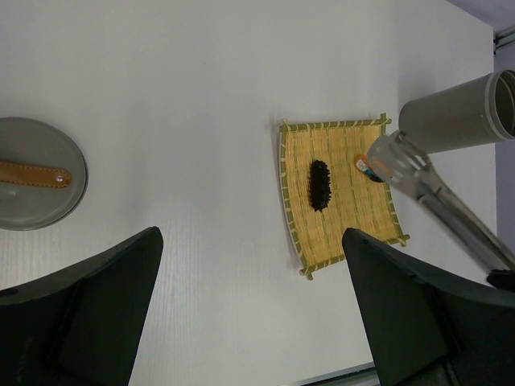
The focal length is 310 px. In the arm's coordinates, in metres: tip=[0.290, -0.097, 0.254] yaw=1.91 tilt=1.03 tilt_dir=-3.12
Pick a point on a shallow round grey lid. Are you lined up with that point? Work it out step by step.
Shallow round grey lid: pixel (29, 142)
Spot straight below the gripper: (159, 228)
Offset right in the image ≈ -0.128 m
Offset up in the image ≈ 0.081 m
Image right, in the arm's axes = (cos(yaw), sin(yaw)) = (cos(1.91), sin(1.91)) = (-0.333, 0.943)
Image up, in the arm's axes = (-sin(yaw), cos(yaw)) = (-0.943, -0.333)
Move = offset right × image right + offset up × image up = -0.128 × (-0.333, 0.943) + 0.081 × (-0.943, -0.333) = (-0.034, -0.148) m
New position = tip + move = (0.290, -0.097) + (-0.034, -0.148) = (0.256, -0.245) m
Distance to move = √((-0.034)² + (-0.148)²) = 0.152 m
Lined up (within 0.02 m)? 0.152 ≥ 0.02, so no
